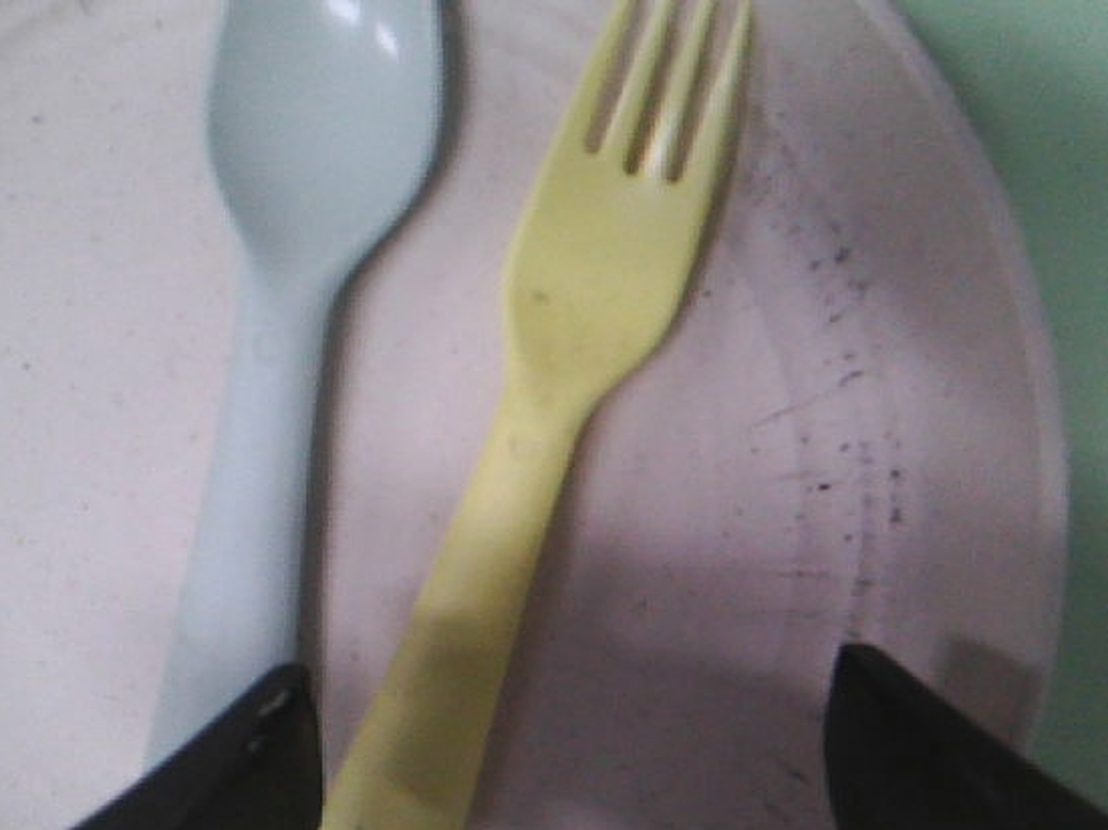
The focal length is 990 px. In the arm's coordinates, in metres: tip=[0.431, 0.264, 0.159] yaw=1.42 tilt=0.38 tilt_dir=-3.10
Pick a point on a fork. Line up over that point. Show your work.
Fork: at (611, 232)
Going straight down, the gripper lands at: (607, 679)
Gap right in the picture ≈ 0.002 m
Gap up in the picture ≈ 0.065 m
Picture right, in the arm's axes = (cos(yaw), sin(yaw)) = (cos(1.42), sin(1.42)) = (0.150, 0.989)
Picture up, in the arm's axes = (-sin(yaw), cos(yaw)) = (-0.989, 0.150)
Move = gap right × picture right + gap up × picture up = 0.002 × (0.150, 0.989) + 0.065 × (-0.989, 0.150) = (-0.064, 0.012) m
Goal = tip + move = (0.431, 0.264) + (-0.064, 0.012) = (0.367, 0.276) m
Length of the move = √((-0.064)² + 0.012²) = 0.065 m
Already lined up (within 0.02 m)? 0.065 ≥ 0.02, so no
